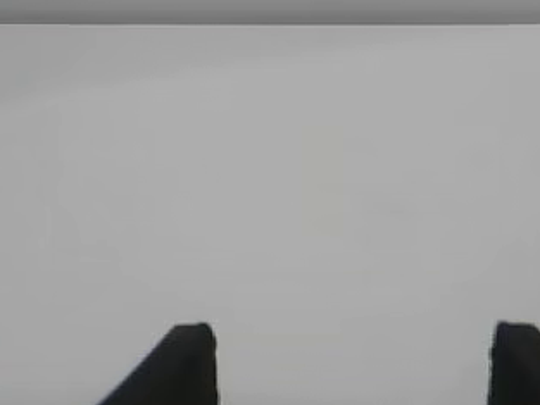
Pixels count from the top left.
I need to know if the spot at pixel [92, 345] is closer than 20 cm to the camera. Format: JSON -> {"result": false}
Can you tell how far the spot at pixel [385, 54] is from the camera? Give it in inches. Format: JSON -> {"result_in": 16.7}
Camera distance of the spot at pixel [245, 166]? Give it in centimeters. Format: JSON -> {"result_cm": 35.9}
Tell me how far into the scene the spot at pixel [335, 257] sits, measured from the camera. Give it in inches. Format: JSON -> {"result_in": 12.4}
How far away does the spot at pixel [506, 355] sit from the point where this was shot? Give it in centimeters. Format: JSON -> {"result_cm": 10.9}
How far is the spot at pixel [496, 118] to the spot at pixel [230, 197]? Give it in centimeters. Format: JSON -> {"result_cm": 12.3}
